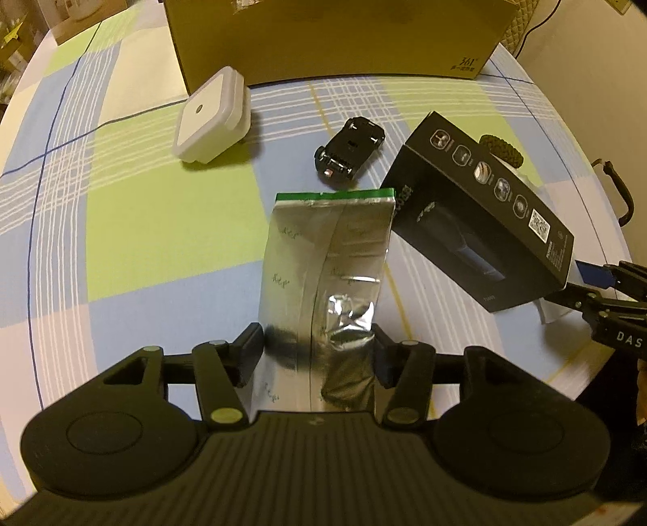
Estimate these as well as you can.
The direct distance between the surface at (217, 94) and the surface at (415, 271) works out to 187 millimeters.
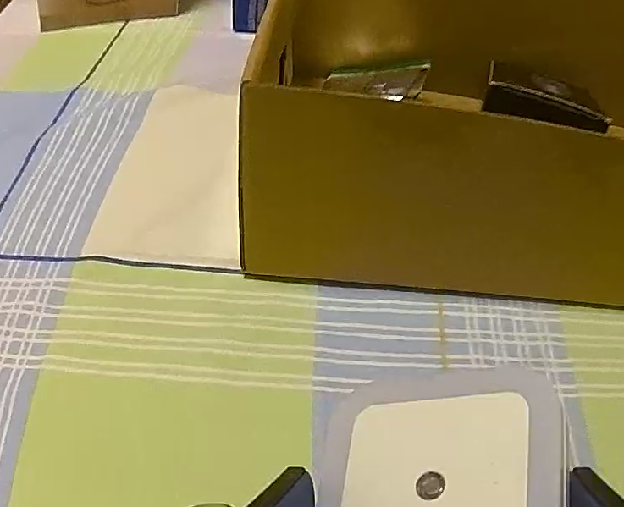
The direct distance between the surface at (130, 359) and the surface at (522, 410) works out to 230 millimeters.
